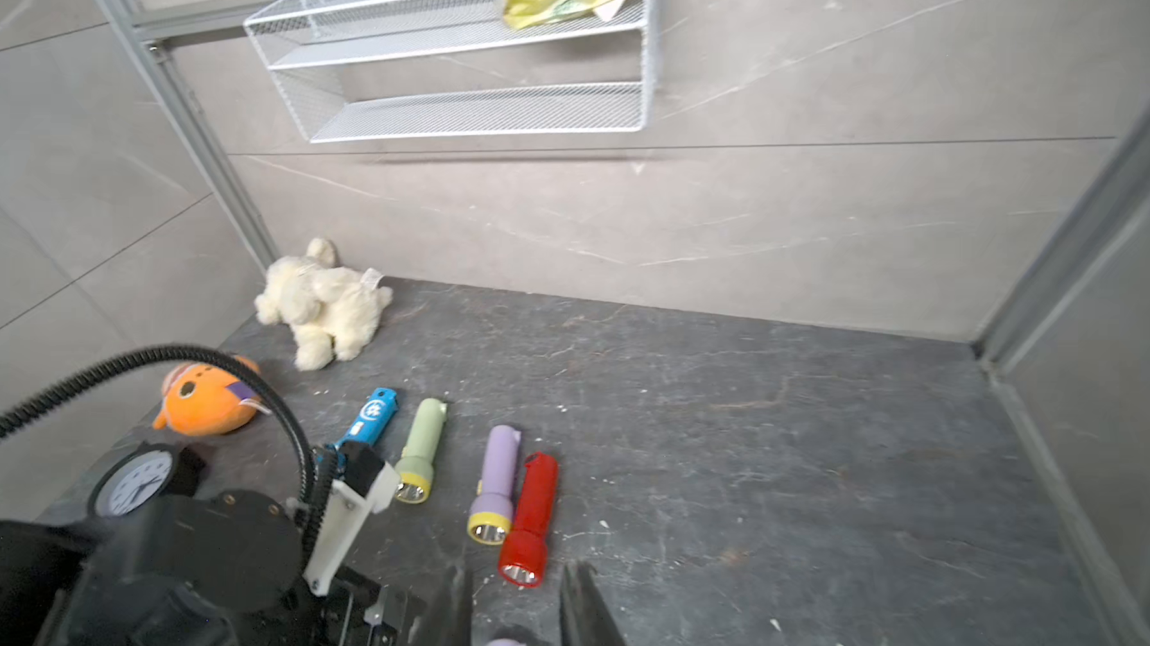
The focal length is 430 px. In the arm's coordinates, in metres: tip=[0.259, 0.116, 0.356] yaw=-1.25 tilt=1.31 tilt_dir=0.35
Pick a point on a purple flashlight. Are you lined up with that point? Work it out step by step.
Purple flashlight: at (490, 520)
Spot straight below the gripper: below the picture
Gap right in the picture: about -0.070 m
Gap up in the picture: about 0.169 m
Picture right, in the arm's axes = (cos(yaw), sin(yaw)) = (cos(-1.25), sin(-1.25)) = (0.315, -0.949)
Picture up, in the arm's axes = (-sin(yaw), cos(yaw)) = (0.949, 0.315)
Move = gap right * picture right + gap up * picture up = -0.070 * (0.315, -0.949) + 0.169 * (0.949, 0.315) = (0.138, 0.120) m
Target = tip + move = (0.259, 0.116) + (0.138, 0.120) = (0.397, 0.236) m
Length of the move = sqrt(0.138^2 + 0.120^2) = 0.183 m
Lined up (within 0.02 m)? 0.183 >= 0.02, so no
